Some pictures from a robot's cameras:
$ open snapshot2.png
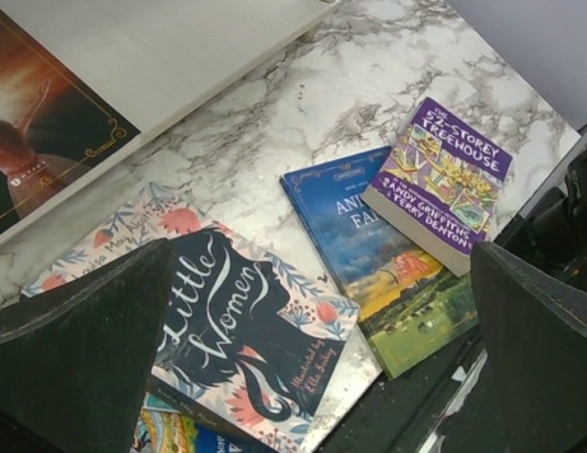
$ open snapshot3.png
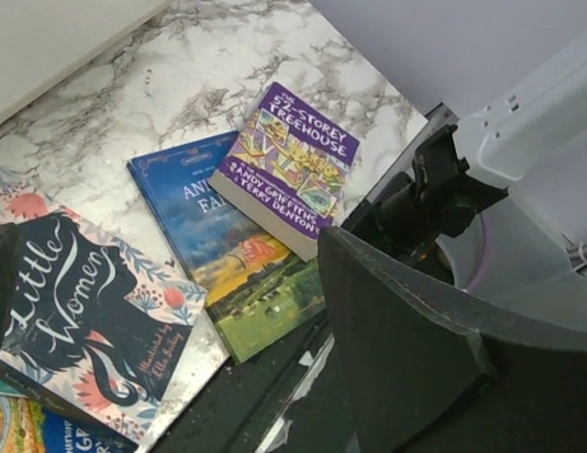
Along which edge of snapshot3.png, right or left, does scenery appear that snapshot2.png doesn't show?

right

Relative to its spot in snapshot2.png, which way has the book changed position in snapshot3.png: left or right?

left

